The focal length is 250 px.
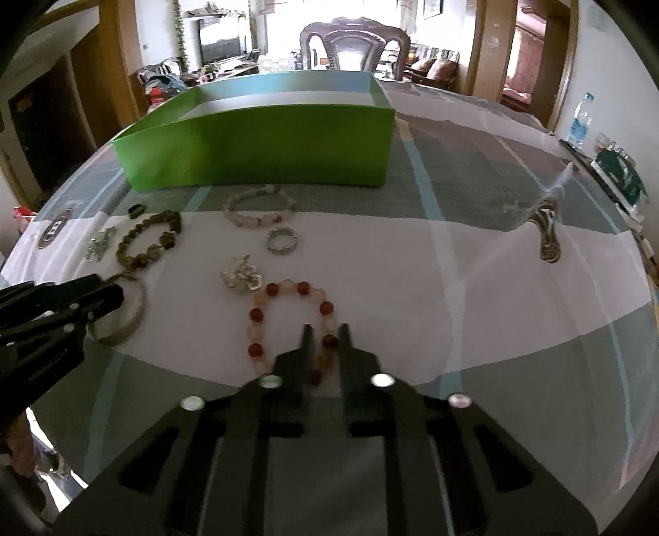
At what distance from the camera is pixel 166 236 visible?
16.9 cm

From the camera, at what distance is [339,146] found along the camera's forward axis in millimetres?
183

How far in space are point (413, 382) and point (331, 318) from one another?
0.185 feet

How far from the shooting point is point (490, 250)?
17.1 centimetres

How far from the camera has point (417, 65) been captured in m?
2.286

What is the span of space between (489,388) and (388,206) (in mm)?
153

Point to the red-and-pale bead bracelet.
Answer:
[268, 307]

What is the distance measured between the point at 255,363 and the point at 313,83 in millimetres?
362

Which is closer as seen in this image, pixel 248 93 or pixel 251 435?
pixel 251 435

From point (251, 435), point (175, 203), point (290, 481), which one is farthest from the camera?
point (175, 203)

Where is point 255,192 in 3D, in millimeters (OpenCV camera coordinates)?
(-62, -66, 210)

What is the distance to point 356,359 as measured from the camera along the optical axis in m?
0.094

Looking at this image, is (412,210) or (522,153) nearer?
(412,210)

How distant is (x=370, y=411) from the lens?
0.068 m

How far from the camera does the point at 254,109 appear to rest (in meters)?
0.159

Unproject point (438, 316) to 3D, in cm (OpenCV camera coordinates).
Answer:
(6.7, 2.9, 13.8)

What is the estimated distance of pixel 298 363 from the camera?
9.0cm

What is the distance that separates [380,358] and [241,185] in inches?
7.44
